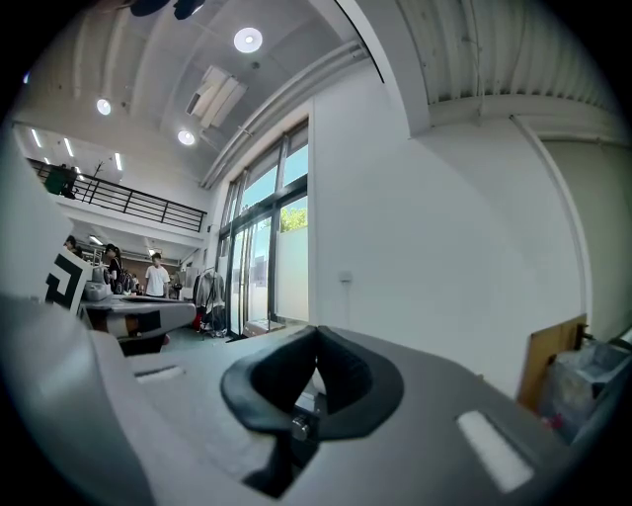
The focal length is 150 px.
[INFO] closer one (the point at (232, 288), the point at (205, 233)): the point at (232, 288)
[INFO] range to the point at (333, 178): 4.8 feet
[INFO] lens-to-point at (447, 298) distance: 2.5 feet
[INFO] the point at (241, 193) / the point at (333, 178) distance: 10.7 feet
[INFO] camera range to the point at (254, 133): 10.1 feet
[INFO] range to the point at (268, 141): 10.3 feet
